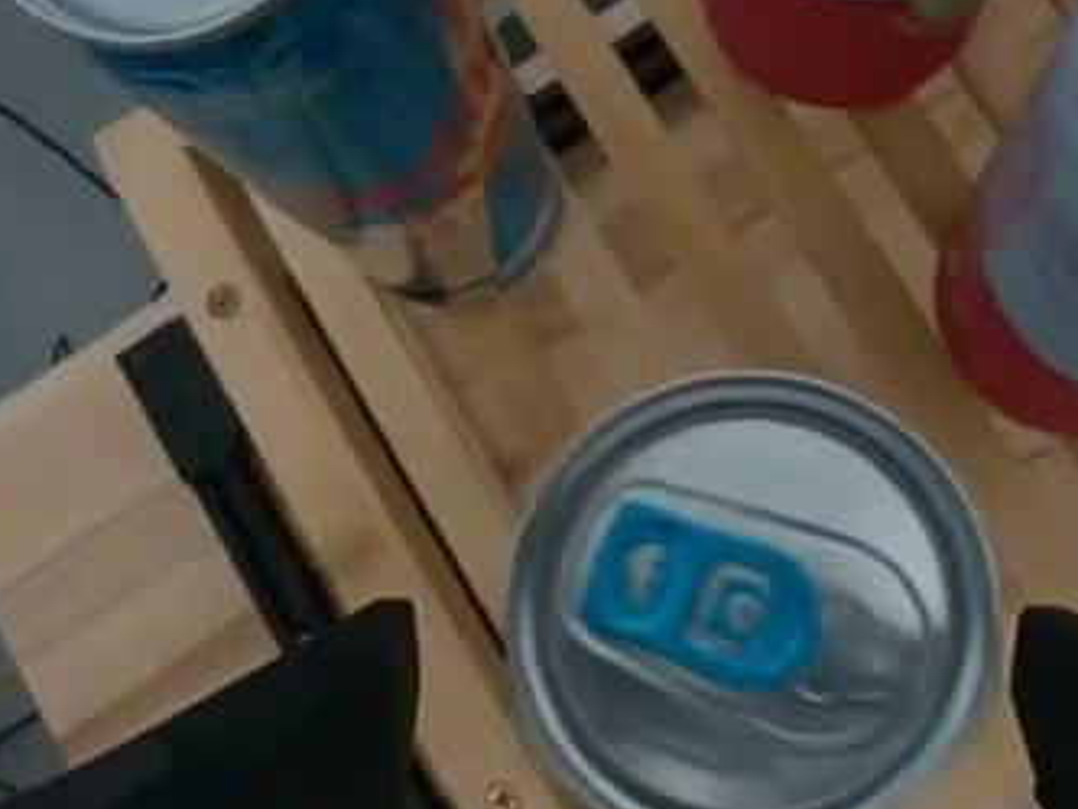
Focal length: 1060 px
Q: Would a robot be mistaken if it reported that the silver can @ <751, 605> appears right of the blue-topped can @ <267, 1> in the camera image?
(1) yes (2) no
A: 2
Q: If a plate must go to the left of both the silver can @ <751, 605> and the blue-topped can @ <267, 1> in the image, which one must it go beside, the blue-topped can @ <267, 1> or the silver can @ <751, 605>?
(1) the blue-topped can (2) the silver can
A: 1
